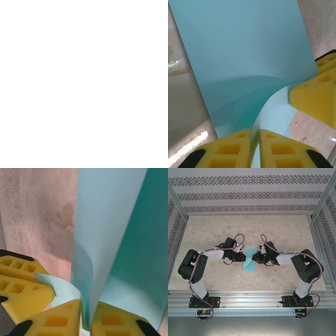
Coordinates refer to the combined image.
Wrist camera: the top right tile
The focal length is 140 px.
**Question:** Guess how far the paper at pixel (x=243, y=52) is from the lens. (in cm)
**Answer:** Estimated at 10.6 cm.

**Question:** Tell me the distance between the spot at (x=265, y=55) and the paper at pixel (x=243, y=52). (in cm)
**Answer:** About 1.8 cm, straight-line.

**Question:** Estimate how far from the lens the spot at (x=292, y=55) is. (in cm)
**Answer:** 11.2 cm, roughly.

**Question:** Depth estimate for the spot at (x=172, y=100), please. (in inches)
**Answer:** Around 3.6 in.

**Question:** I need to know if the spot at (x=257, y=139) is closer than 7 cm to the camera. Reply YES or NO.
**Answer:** NO.

